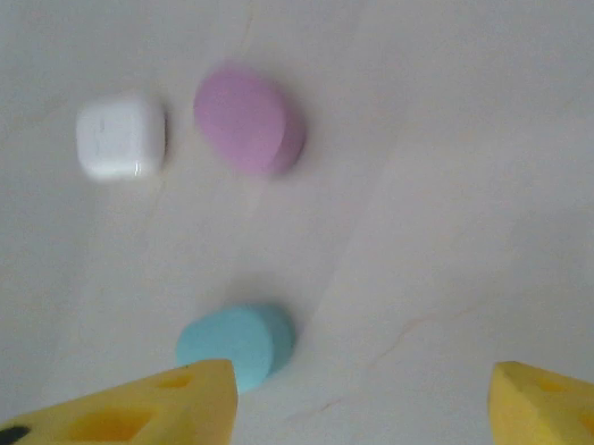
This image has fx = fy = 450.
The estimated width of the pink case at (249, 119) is 60 mm.
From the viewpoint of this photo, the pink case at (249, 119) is 208 mm away.
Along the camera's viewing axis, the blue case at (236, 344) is 213 mm out.
